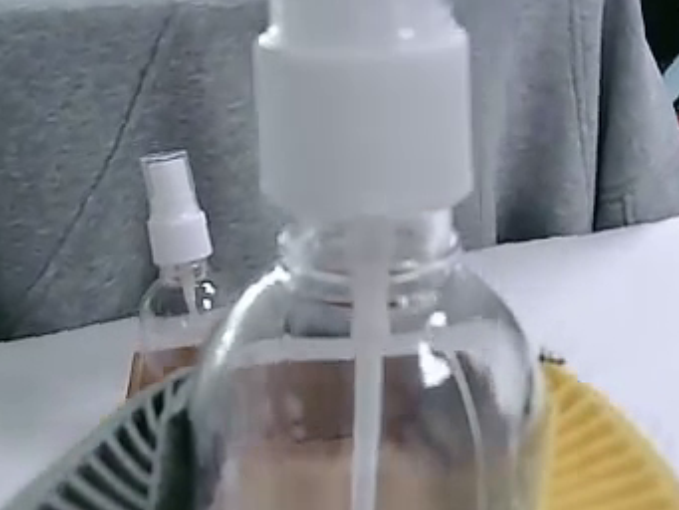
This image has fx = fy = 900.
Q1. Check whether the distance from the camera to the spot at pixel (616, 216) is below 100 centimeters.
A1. Yep

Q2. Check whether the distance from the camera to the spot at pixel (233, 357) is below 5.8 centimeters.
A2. Nope

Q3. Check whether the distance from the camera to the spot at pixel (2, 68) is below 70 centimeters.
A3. Yep

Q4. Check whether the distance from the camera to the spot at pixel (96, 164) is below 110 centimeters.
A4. Yep

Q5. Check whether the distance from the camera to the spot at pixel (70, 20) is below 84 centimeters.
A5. Yep

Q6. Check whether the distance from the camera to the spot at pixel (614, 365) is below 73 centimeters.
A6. Yep

